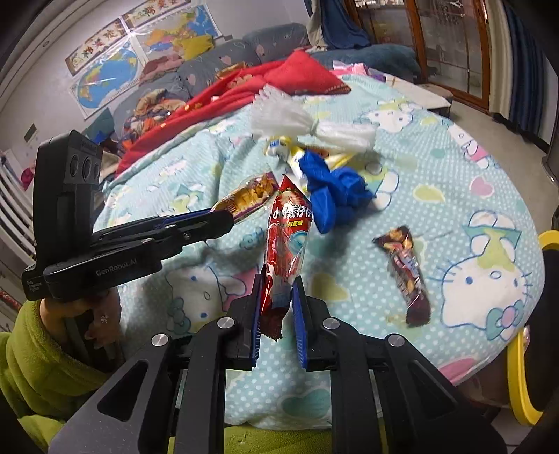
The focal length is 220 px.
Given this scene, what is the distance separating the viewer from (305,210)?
13.4cm

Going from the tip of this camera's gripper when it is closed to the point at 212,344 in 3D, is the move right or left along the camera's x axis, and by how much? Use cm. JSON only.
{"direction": "left", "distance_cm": 2.4}

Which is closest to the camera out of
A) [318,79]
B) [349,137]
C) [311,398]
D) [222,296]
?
[311,398]

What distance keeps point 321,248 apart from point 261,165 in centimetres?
15.7

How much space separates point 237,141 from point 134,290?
0.905 feet

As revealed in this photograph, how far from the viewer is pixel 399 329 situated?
106 mm

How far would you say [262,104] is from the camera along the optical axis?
20.9 centimetres

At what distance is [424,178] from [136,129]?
209.0 cm

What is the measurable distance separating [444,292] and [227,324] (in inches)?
5.54

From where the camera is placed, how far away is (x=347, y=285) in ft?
0.471

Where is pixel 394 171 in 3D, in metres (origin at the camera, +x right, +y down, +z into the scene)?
(0.122, -0.060, 0.194)

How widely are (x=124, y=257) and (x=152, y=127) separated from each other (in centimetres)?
197.0

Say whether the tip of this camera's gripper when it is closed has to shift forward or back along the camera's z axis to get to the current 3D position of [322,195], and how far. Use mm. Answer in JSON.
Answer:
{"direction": "forward", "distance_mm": 27}

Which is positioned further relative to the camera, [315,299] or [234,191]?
[234,191]

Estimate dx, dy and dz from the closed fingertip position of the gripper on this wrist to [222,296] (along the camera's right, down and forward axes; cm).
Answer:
(-4.6, 1.8, 3.5)

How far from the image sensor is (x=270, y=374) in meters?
0.115

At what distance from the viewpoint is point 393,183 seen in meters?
0.188

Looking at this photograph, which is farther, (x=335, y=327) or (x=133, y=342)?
(x=133, y=342)

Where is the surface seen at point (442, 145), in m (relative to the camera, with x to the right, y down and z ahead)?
(0.206, -0.105, 0.193)

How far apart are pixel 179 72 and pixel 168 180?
2.384 metres

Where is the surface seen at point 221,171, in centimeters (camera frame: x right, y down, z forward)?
(-8.3, -8.4, 30.0)

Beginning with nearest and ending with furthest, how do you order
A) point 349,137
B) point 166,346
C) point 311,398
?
1. point 166,346
2. point 311,398
3. point 349,137

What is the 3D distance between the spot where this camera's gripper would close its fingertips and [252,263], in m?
0.058

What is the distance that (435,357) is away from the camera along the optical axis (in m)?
0.086

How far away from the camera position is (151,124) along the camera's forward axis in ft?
4.916

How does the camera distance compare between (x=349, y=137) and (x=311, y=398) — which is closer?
(x=311, y=398)

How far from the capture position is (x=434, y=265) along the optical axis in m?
0.127
